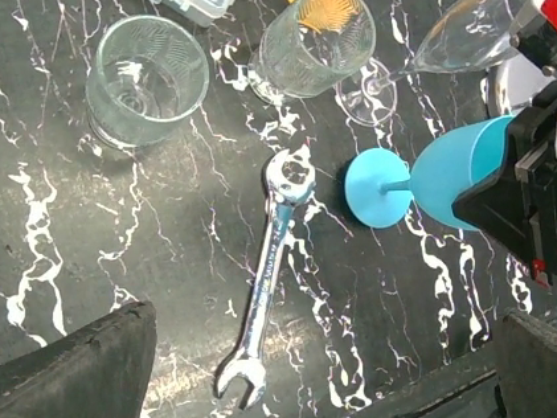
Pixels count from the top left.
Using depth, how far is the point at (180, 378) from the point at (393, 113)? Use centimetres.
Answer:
32.2 cm.
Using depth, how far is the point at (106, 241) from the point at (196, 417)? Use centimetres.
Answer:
15.8 cm.
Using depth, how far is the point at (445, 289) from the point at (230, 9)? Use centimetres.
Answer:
33.6 cm.
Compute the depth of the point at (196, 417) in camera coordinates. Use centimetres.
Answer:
46.1 cm.
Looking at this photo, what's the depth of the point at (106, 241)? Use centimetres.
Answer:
45.1 cm.
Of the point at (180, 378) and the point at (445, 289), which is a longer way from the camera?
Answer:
The point at (445, 289).
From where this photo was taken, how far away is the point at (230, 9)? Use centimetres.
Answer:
51.5 cm.
